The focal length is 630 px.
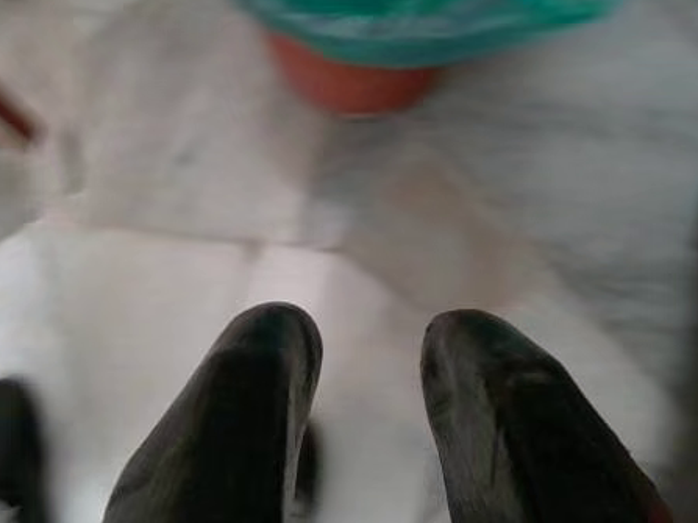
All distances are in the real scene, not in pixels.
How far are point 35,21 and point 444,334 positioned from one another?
72.0cm

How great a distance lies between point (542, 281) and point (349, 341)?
211 mm

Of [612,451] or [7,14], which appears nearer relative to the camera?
[612,451]

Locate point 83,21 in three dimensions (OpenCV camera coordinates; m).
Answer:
(-0.284, -0.257, 0.668)

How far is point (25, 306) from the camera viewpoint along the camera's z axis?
638 mm

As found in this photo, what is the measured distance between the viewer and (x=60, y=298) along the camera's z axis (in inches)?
25.20

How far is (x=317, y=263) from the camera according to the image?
65.2 centimetres

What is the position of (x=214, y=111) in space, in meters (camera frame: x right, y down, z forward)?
(-0.142, -0.158, 0.664)

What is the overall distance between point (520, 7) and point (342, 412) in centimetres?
40.8

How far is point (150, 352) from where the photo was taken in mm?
636

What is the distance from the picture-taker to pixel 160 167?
0.657m

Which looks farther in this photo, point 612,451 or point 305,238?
point 305,238

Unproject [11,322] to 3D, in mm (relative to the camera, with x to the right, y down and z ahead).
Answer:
(-352, 64, 636)

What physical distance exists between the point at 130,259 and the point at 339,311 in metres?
0.225

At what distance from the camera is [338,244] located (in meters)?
0.655

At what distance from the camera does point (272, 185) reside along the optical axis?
65.9cm

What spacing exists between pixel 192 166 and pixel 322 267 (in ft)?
0.570

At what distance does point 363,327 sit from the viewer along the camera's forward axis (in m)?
0.645

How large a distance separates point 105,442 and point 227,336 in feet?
2.003

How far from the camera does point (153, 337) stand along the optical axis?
0.638 m
